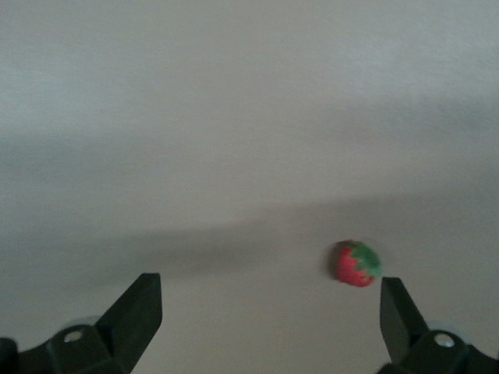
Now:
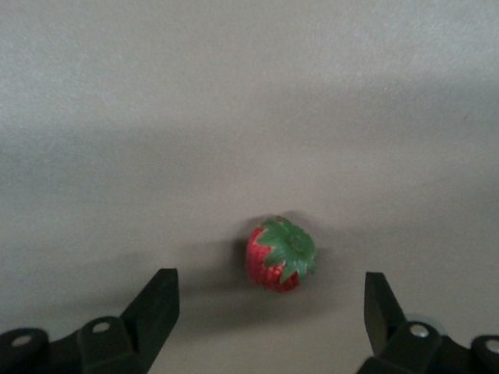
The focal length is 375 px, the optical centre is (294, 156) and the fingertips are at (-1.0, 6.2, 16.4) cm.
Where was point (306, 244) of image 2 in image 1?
[377, 258]
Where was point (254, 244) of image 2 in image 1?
[346, 258]
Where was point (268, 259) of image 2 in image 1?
[357, 268]
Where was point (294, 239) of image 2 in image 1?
[370, 255]
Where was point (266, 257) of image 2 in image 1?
[355, 267]
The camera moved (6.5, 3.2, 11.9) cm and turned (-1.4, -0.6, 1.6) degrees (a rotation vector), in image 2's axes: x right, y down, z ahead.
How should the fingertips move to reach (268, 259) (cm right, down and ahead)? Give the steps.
In image 1: (357, 268)
Lens distortion: small
Without the rotation = (357, 268) rotated by (1.4, 0.6, -1.6) degrees = (364, 256)
Disparity in x = 364 - 268 = 96 px
Pixels from centre = 364 - 294 = 70 px
Depth = (focal length * move right - pixels from centre * move ahead) / disparity = (375 * 6.5 - 70 * 11.9) / 96 = (2437.5 - 833) / 96 = 1604.5 / 96 = 16.7 cm
Right of the camera = (x - centre x) * depth / focal length = (268 - 294) * 16.7 / 375 = -1.2 cm
Down from the camera = (y - centre y) * depth / focal length = (259 - 156) * 16.7 / 375 = 4.6 cm
Offset = (right, down, depth) - fingertips = (-1.2, 4.6, 16.7) - (-1.0, 6.2, 16.4) = (-0.2, -1.6, 0.3) cm
Would the fingertips close on that exact spot? maybe
